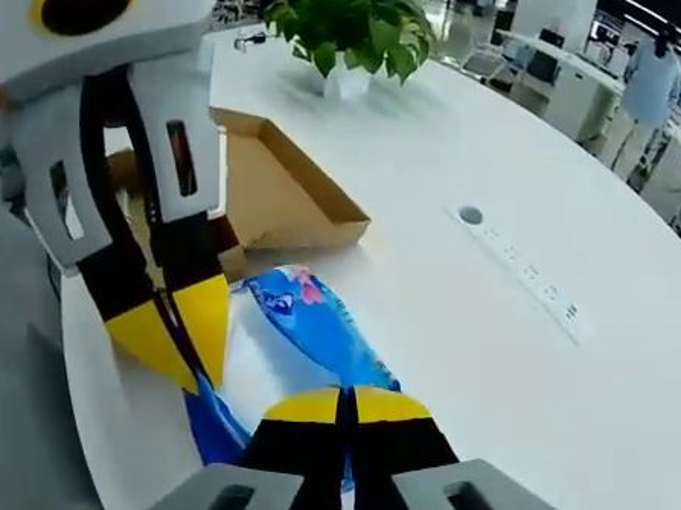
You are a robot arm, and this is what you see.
How far does the spot at (291, 8) lie from the point of view of this shot (inches)?
Answer: 21.4
What's the range from the camera to the spot at (518, 198) (inches)?
Answer: 19.6
How far away does the spot at (303, 104) sit from the point where this was shot (inches)?
Answer: 26.4
Camera distance of the spot at (198, 411) (inches)?
Answer: 4.4
What's the depth of the spot at (409, 416) in this frame (inches)?
Answer: 3.3
I need to know: is the spot at (290, 180) over 25 inches from the camera?
Answer: no
distance from camera to the spot at (355, 360) (inches)?
Answer: 5.1
How far would I have to move to get from the spot at (355, 360) to the spot at (303, 104) in a straight line (inches)?
Answer: 26.4
